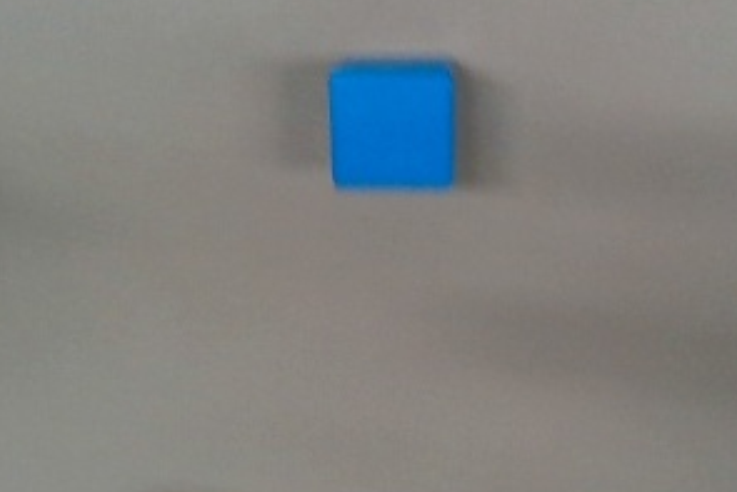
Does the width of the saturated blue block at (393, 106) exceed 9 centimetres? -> no
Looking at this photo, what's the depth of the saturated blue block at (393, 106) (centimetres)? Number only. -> 39.4
